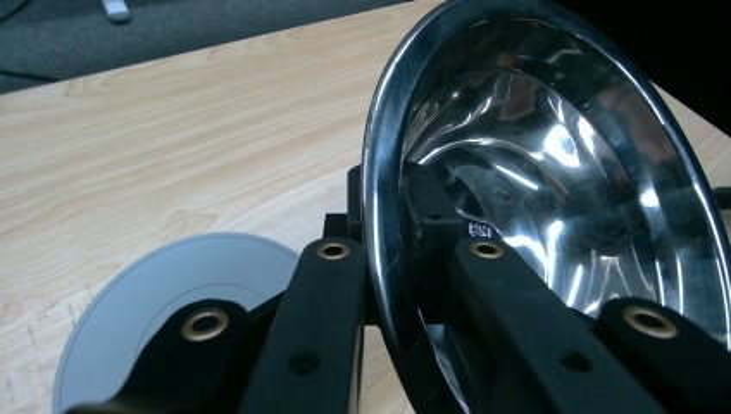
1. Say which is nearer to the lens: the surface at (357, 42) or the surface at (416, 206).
surface at (416, 206)
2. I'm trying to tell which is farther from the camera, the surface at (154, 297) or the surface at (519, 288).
surface at (154, 297)
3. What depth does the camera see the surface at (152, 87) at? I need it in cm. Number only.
32.8
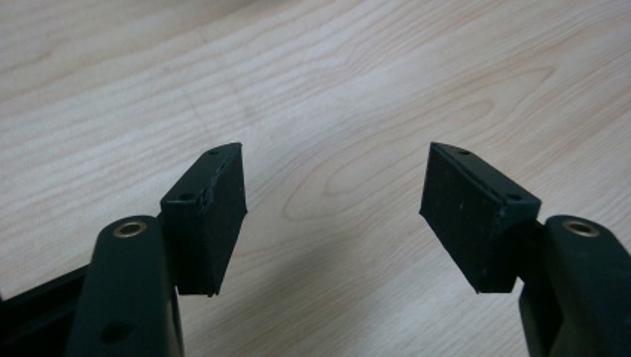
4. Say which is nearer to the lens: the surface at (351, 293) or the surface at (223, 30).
surface at (351, 293)
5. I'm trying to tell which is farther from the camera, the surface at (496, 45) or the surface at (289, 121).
surface at (496, 45)
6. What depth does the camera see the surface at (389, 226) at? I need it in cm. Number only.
14.7
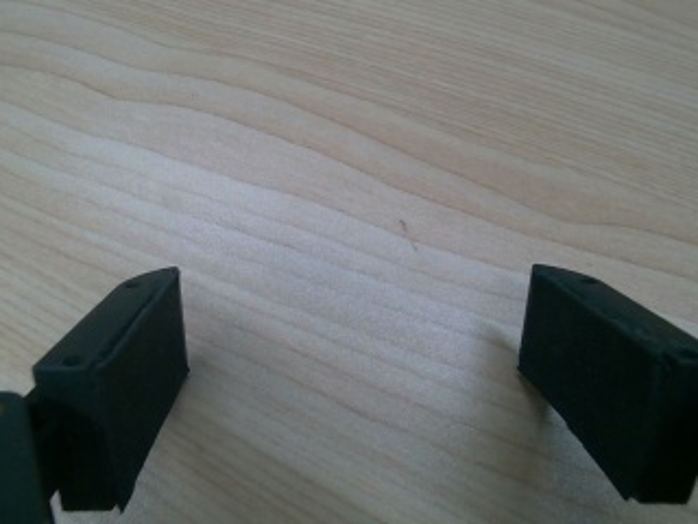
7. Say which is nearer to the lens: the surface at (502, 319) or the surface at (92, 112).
surface at (502, 319)
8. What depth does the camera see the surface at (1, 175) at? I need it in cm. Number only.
14.0
